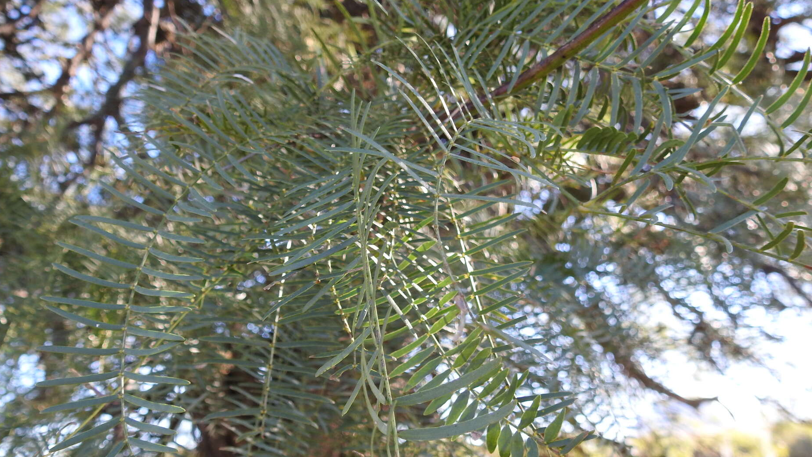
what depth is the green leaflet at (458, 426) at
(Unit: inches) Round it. ~9 in
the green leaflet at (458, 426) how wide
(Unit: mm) ~4 mm
